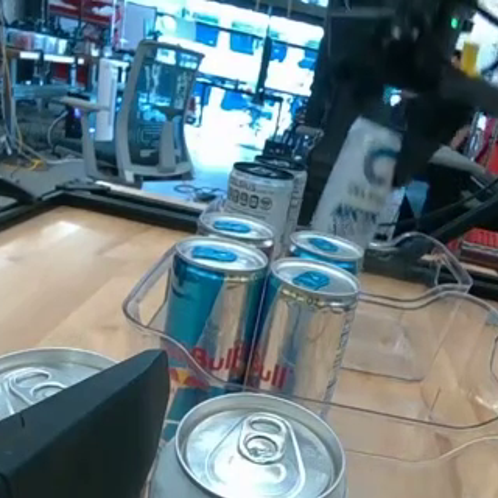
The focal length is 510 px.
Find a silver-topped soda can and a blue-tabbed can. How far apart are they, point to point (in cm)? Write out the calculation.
Silver-topped soda can: at (310, 294), depth ≈ 27.3 cm
Blue-tabbed can: at (217, 266), depth ≈ 26.6 cm
Gap in the image plane ≈ 5.1 cm
Depth gap = 27.3 − 26.6 = 0.7 cm
Distance = √(gap in the image plane² + depth gap²) = √(5.1² + 0.7²) = 5.1 cm
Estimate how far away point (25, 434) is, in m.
0.066
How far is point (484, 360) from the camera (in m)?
0.531
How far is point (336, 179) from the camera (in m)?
0.417
